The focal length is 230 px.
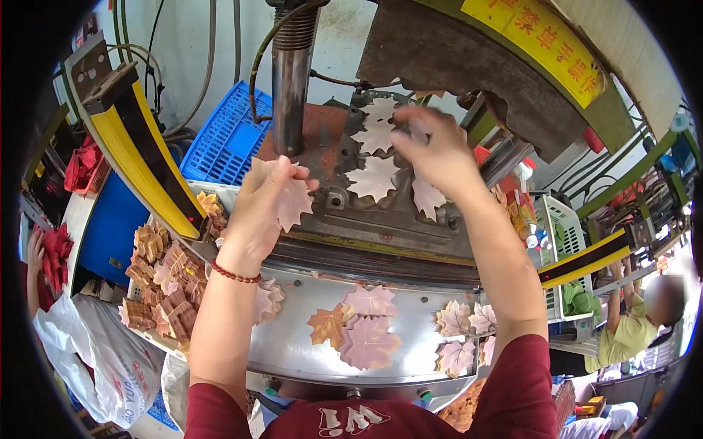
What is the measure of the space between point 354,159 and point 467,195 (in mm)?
176

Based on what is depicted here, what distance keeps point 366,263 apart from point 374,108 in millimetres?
294

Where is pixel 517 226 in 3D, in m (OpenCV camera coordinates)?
(0.392, 0.003, 0.479)

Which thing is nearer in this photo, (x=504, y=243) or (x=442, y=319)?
(x=504, y=243)

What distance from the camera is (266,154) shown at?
0.36 metres

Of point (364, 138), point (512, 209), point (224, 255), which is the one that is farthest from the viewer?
point (512, 209)

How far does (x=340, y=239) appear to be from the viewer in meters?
0.34

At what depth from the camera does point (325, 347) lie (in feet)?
1.14

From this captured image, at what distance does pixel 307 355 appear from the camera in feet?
1.10

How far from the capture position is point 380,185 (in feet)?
0.99

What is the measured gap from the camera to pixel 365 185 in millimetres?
302

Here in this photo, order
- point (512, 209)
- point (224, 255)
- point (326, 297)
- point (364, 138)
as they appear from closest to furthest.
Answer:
point (224, 255) < point (364, 138) < point (326, 297) < point (512, 209)

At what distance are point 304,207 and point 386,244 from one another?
5.59 inches

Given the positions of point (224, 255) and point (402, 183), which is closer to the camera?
point (224, 255)

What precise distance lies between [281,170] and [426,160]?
152mm

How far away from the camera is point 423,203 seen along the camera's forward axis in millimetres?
316

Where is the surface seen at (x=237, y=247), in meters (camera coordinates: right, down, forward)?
(-0.131, 0.023, 0.207)

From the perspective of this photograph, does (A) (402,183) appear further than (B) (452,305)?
No

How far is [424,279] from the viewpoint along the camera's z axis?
40.3 centimetres

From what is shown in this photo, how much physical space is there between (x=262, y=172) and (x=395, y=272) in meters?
0.27

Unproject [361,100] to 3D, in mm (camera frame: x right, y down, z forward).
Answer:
(-6, -247, 398)

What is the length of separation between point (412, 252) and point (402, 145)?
185mm

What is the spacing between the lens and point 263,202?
0.21 metres
